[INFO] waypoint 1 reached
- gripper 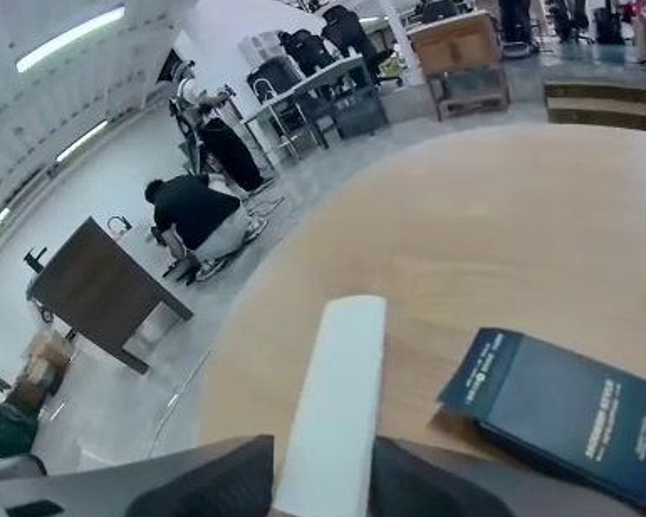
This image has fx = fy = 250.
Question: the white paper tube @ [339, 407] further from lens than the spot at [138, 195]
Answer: no

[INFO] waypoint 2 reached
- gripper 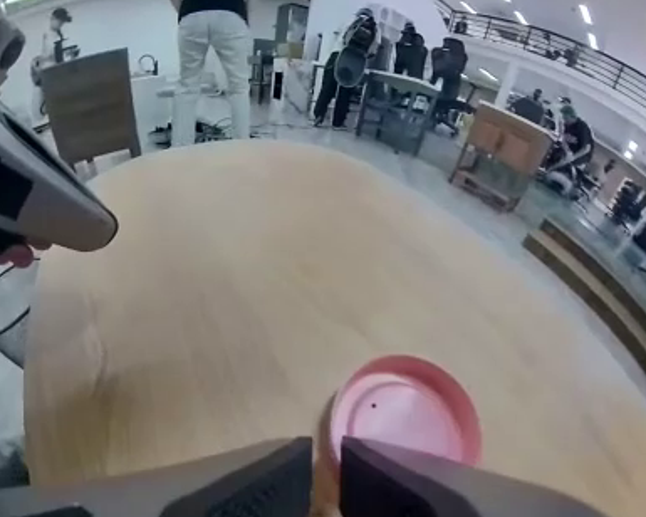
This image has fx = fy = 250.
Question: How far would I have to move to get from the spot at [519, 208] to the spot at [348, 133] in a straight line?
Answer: 78.3 inches

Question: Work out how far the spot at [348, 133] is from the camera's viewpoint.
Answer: 116.0 inches

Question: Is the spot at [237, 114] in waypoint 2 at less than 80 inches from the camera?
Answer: yes

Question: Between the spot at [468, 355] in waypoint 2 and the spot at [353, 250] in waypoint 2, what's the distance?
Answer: 5.2 inches

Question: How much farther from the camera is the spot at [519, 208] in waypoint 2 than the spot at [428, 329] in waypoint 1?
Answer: 74.8 inches

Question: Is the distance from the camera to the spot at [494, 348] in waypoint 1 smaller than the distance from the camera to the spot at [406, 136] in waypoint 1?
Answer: yes

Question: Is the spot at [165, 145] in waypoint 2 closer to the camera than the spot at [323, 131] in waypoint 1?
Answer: yes

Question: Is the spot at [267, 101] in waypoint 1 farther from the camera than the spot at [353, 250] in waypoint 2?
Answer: yes

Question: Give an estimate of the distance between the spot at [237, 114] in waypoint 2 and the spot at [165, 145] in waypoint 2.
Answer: 28.0 inches

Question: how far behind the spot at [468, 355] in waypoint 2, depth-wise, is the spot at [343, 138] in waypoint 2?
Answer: 99.4 inches

